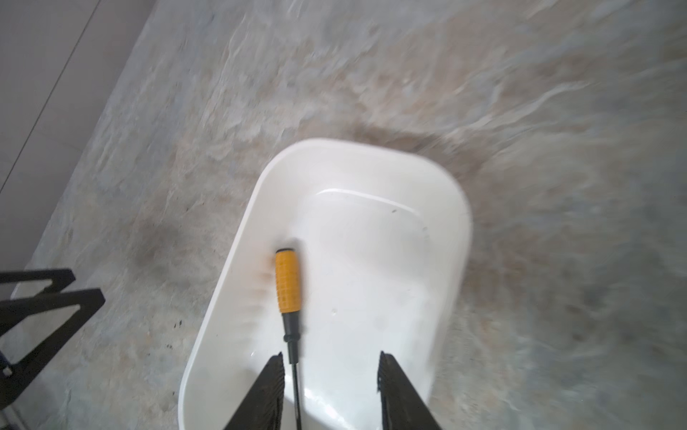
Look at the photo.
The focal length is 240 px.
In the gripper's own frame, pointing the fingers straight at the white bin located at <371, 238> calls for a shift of 37mm right and 29mm down.
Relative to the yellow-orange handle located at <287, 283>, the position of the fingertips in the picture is lower.
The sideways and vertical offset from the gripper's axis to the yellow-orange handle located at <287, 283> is 43mm left and 63mm down.
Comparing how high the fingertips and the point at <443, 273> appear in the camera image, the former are lower.
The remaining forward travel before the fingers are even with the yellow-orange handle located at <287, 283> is 119mm.
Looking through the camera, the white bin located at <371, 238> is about 231mm away.
